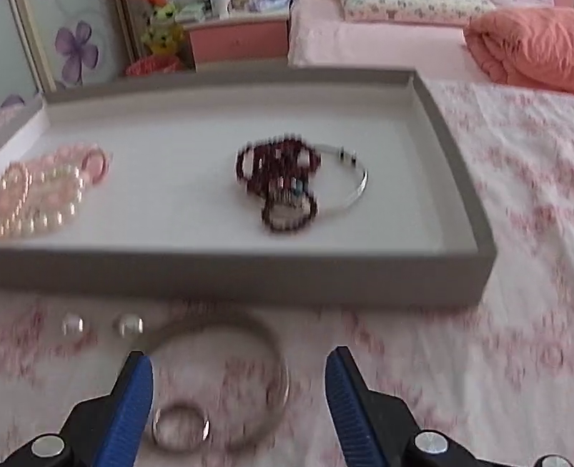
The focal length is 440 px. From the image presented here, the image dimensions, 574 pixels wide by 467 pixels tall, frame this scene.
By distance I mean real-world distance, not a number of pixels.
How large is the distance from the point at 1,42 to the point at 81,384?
1517 millimetres

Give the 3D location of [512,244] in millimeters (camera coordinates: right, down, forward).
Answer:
(123, 5, 218)

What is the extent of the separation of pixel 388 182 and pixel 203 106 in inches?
6.77

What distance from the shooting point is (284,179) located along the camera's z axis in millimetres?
246

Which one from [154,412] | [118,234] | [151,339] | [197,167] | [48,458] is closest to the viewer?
[48,458]

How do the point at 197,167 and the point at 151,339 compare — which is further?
the point at 197,167

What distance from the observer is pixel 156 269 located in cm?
18.1

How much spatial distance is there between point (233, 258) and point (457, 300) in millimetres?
97

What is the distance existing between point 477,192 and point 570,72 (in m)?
1.024

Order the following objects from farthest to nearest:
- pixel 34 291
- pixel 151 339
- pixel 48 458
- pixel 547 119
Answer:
pixel 547 119, pixel 34 291, pixel 151 339, pixel 48 458

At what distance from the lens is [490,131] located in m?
0.312

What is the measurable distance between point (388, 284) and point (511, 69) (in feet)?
3.738

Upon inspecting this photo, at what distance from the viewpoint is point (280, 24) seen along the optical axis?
1.770 metres

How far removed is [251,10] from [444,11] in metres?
0.852

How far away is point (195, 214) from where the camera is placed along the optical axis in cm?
24.6

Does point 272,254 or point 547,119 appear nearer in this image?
point 272,254

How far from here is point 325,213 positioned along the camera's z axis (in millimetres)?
238

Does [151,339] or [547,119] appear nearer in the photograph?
[151,339]

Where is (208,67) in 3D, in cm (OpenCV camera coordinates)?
(-34.9, -76.9, 191.8)

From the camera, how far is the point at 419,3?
60.84 inches

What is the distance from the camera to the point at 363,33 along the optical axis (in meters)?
1.478

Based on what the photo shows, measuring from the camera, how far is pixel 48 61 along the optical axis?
1.428 m

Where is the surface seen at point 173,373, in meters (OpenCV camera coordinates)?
(-0.046, 0.058, 0.171)
